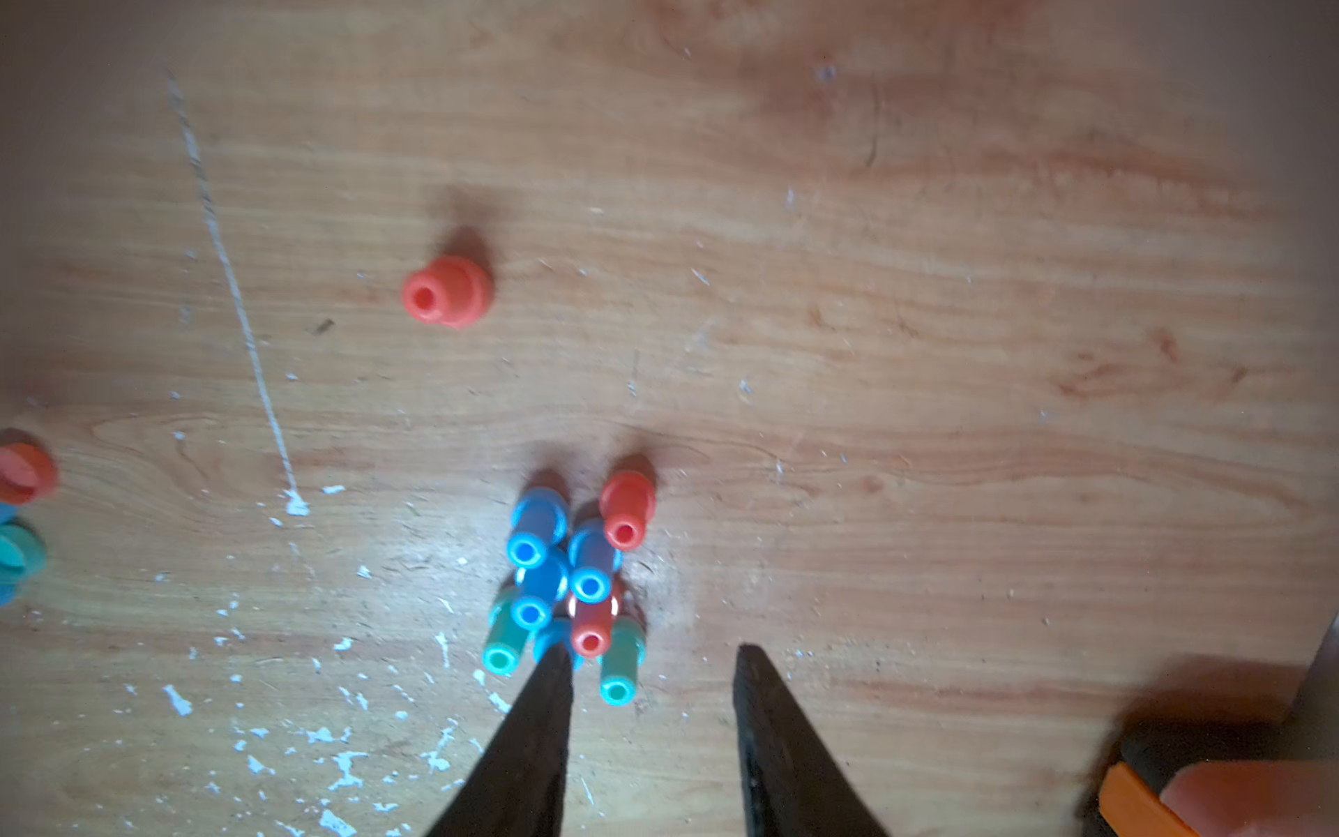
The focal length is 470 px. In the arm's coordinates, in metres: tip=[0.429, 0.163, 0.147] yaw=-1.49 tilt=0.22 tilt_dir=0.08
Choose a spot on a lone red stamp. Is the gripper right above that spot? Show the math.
Lone red stamp: at (448, 291)
Going straight down, the gripper lands at: (659, 451)
Offset right in the image ≈ -0.076 m
Offset up in the image ≈ 0.068 m
Image right, in the arm's axes = (cos(yaw), sin(yaw)) = (cos(-1.49), sin(-1.49)) = (0.081, -0.997)
Image up, in the arm's axes = (-sin(yaw), cos(yaw)) = (0.997, 0.081)
Move = offset right * image right + offset up * image up = -0.076 * (0.081, -0.997) + 0.068 * (0.997, 0.081) = (0.062, 0.081) m
Goal = tip + move = (0.429, 0.163) + (0.062, 0.081) = (0.491, 0.244) m
Distance to move = sqrt(0.062^2 + 0.081^2) = 0.102 m
Lined up (within 0.02 m)? 0.102 >= 0.02, so no
